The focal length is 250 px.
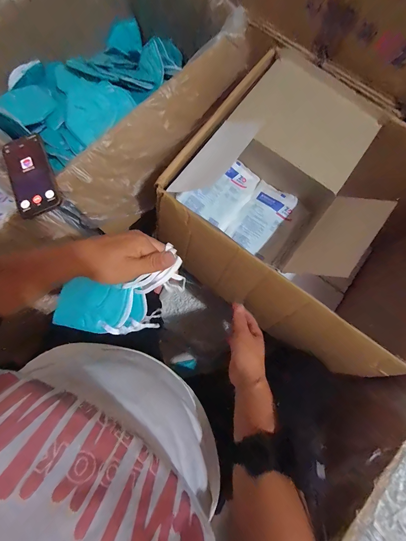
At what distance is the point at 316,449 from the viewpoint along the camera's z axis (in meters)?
0.460

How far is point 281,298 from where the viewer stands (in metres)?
0.462

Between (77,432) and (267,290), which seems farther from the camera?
(267,290)

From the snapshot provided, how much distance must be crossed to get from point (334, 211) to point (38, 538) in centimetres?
52.0

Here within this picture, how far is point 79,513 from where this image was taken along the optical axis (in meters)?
0.159

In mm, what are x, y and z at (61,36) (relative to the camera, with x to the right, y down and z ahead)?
(-366, -606, 640)

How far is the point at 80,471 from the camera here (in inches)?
6.99

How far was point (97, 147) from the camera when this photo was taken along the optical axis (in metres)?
0.474

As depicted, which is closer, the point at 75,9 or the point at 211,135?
the point at 211,135

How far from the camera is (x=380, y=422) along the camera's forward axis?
0.421 meters

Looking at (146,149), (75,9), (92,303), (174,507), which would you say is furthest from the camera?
(75,9)

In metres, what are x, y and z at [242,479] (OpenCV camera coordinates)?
(0.049, 0.260, 0.308)

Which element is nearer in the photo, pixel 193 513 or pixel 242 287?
pixel 193 513

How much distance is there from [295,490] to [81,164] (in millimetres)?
585

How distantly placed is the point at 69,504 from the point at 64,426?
0.165ft

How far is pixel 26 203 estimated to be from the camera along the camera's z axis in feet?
1.407

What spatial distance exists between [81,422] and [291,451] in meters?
0.454

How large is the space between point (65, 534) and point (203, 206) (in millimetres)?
501

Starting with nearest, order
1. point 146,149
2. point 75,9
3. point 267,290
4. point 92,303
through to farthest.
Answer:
point 92,303
point 267,290
point 146,149
point 75,9

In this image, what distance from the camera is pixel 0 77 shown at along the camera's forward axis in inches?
25.09

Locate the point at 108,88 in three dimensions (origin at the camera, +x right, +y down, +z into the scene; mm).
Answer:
(-216, -416, 564)

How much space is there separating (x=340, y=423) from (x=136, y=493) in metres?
0.436

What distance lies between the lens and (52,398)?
0.686 ft
